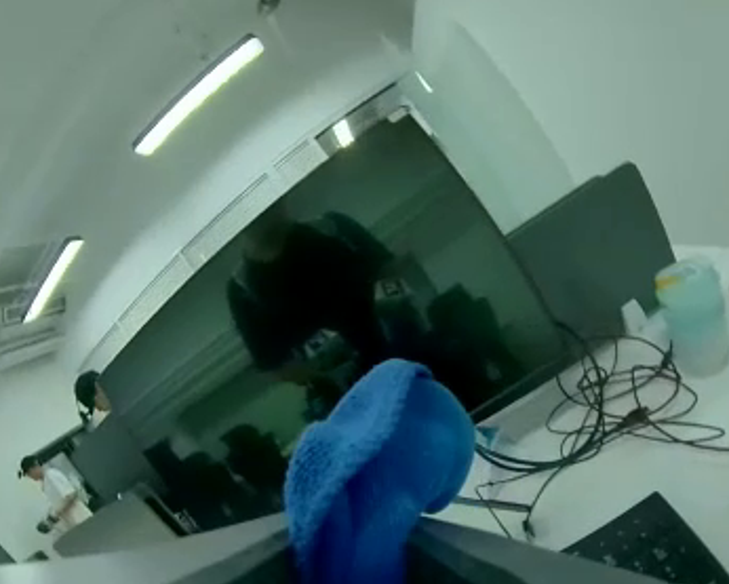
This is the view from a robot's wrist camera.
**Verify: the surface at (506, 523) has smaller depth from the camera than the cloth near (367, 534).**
Nope

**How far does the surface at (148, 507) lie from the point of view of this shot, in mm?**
577 mm

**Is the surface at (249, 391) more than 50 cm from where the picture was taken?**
Nope

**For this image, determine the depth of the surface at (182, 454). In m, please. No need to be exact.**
0.40 m

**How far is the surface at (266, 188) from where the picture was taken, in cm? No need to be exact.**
279 cm

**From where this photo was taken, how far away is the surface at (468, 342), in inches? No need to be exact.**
14 in

